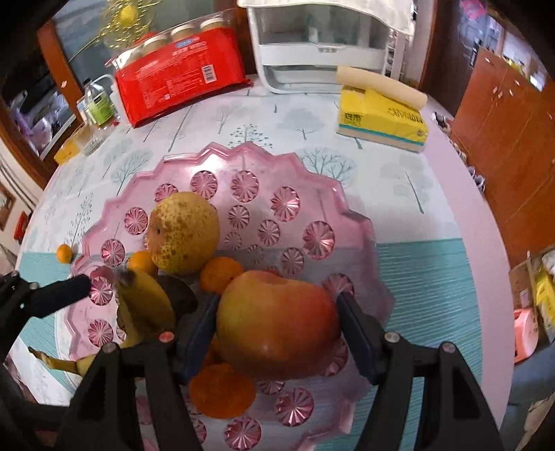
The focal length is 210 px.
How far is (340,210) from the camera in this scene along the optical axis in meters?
0.145

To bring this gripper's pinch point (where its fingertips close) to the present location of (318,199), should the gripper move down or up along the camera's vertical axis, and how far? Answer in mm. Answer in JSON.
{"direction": "up", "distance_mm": 66}

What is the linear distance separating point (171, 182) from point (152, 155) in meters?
0.185

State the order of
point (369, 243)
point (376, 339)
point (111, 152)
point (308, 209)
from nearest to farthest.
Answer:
point (376, 339) < point (369, 243) < point (308, 209) < point (111, 152)

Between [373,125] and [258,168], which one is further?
[373,125]

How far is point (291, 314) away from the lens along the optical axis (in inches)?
3.36

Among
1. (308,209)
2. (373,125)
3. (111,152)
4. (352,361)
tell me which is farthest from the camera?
(111,152)

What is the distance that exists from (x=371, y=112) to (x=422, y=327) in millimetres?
266

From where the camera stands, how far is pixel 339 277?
14.1 cm

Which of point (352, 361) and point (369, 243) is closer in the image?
point (352, 361)

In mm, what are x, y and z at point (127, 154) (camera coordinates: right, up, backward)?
(-305, 171, -325)

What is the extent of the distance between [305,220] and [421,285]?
0.448 feet

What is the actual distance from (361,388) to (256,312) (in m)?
0.075

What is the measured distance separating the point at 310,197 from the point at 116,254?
199 millimetres

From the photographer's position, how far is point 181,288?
149 millimetres

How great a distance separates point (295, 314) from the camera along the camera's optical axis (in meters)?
0.086

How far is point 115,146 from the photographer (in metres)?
0.355

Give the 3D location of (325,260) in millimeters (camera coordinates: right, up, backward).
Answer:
(35, -16, -153)

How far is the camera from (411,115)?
223 mm

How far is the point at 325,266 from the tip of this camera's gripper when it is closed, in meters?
0.044

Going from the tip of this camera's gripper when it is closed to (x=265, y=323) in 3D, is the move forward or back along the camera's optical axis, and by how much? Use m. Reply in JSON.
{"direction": "back", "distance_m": 0.047}

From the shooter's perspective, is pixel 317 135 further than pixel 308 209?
Yes

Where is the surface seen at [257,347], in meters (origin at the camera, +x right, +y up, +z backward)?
(-0.009, -0.045, -0.079)

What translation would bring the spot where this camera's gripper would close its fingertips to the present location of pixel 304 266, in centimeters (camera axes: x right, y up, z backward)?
(1.9, 1.4, -3.7)

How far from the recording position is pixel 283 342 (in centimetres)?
7.9

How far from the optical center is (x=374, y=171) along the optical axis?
24.3 centimetres
